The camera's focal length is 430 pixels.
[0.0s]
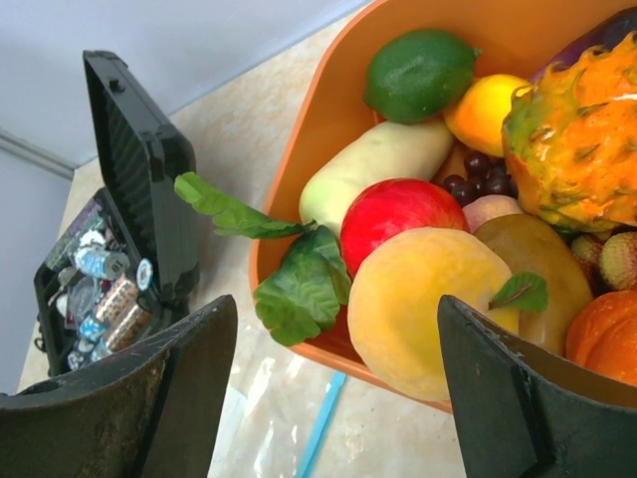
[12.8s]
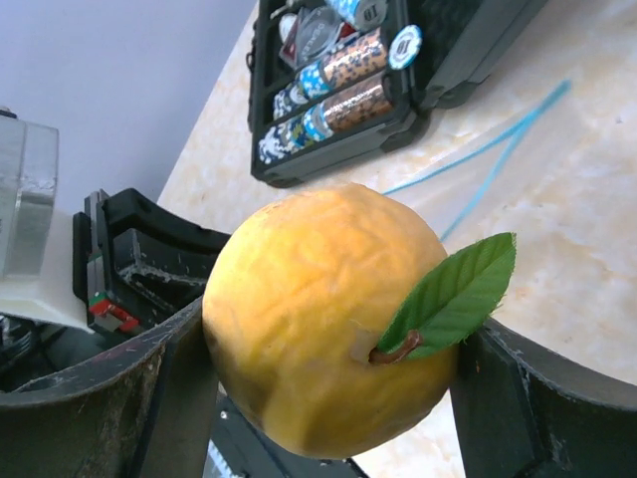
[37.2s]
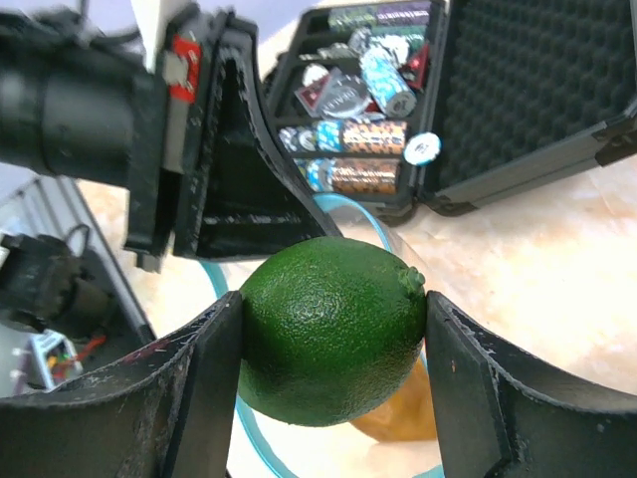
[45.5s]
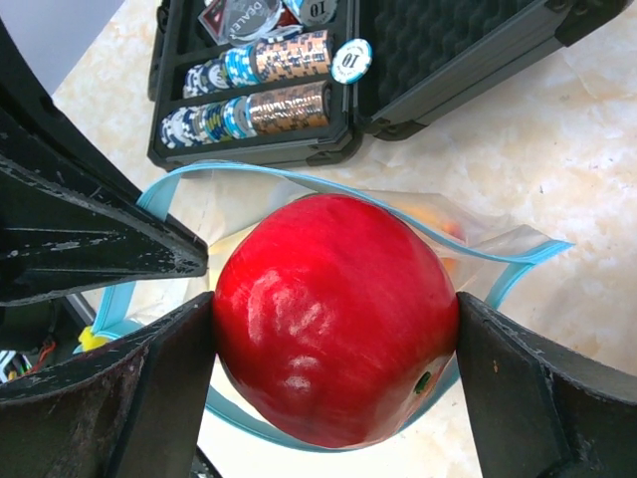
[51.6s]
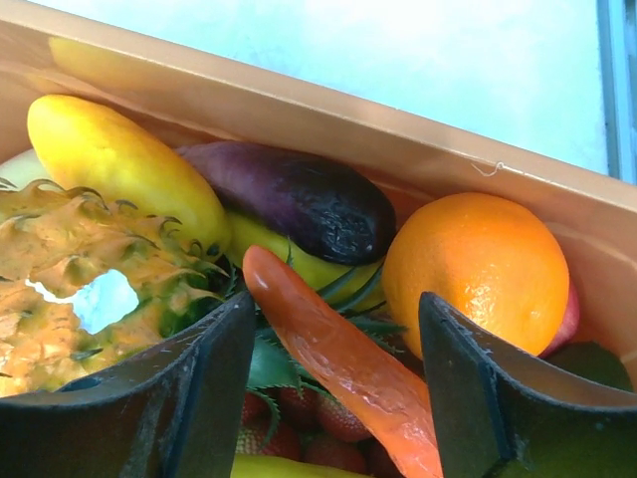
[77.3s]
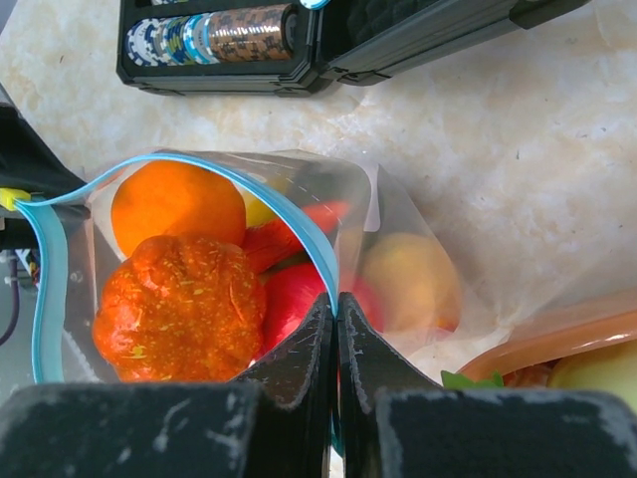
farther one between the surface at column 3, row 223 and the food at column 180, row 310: The surface at column 3, row 223
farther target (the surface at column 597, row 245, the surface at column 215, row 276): The surface at column 597, row 245
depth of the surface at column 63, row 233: 20.4 centimeters
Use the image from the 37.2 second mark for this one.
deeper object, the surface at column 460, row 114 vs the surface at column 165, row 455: The surface at column 460, row 114
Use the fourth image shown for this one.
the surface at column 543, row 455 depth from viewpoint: 7.9 centimeters
